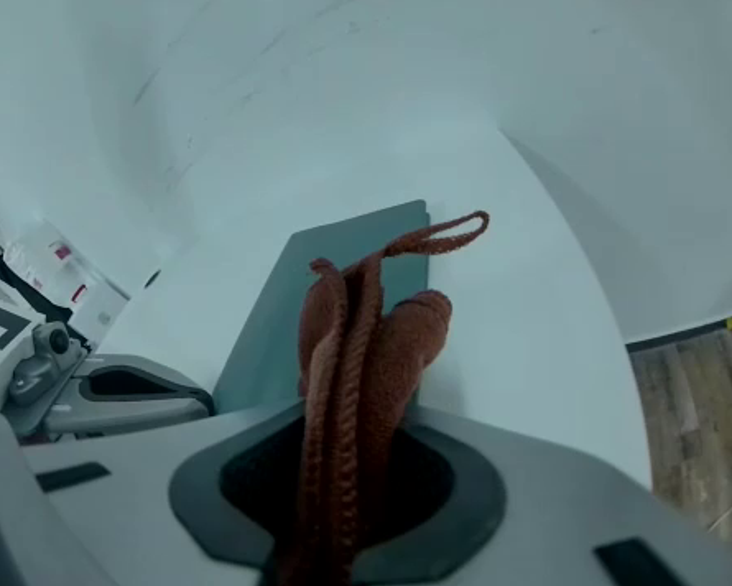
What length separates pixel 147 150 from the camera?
0.342 meters

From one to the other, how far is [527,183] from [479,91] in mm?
157

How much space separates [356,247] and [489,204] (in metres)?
0.112

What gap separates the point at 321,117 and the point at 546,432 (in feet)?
1.251

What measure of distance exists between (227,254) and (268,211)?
0.096 meters

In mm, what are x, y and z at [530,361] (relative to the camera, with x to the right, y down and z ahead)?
(79, 33, 108)

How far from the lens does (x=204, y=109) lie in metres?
0.283

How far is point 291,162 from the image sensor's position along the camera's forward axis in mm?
345

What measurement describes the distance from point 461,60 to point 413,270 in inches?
10.41

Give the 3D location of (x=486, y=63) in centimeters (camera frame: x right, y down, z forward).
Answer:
(14.1, -25.6, 20.3)

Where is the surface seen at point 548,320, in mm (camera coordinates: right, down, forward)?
(95, 15, 114)

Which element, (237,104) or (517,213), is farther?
(237,104)

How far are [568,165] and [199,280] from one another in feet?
1.873

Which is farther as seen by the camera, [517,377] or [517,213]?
[517,213]

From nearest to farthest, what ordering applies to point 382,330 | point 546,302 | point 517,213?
point 382,330
point 546,302
point 517,213

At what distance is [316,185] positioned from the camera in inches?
13.97

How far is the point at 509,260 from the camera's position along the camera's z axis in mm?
145

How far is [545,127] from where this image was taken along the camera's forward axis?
24.2cm

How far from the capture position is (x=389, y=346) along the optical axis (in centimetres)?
8.7

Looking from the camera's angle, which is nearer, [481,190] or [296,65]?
[481,190]

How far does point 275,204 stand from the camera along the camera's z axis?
0.381 meters

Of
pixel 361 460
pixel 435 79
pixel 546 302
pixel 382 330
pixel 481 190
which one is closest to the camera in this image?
pixel 361 460

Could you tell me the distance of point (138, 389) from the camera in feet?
0.449
